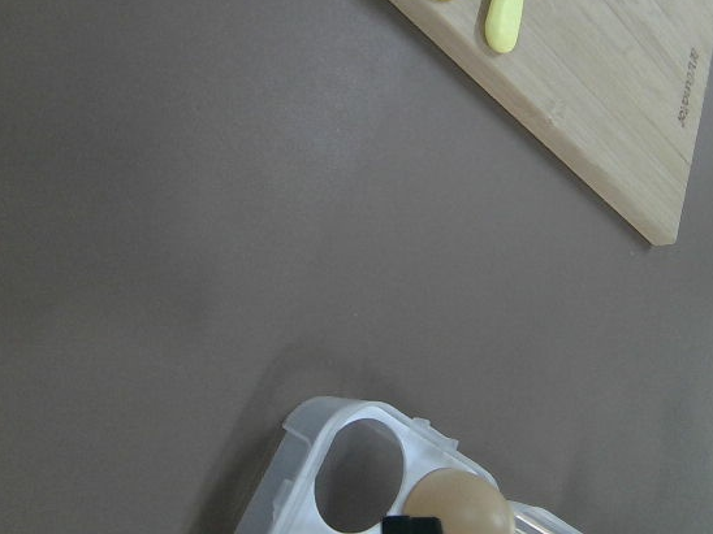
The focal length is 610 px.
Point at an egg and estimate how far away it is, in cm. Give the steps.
Location: (467, 504)
Opposite edges: (405, 501), (506, 501)
Span in the image = 506 - 405 = 101 px
Actual span ≈ 3.9 cm
Depth = focal length * actual span / span in the image = 610 * 3.9 / 101 = 23.6 cm
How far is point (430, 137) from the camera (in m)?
0.311
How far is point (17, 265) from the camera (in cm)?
19.8
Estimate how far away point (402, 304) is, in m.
0.290
